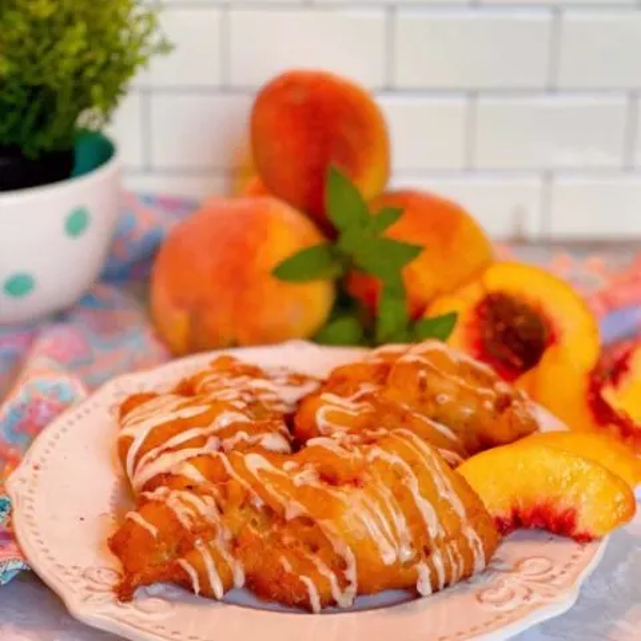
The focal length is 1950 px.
depth reading for the green mint leaf at <310, 265> = 0.791 metres.
measured depth of the mint sprig at <369, 261> = 0.792 metres.
the whole peach at <235, 278> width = 0.074 metres.
lens-to-whole peach at <235, 278> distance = 0.785 metres.
the mint sprig at <369, 261> real width = 0.058 metres.
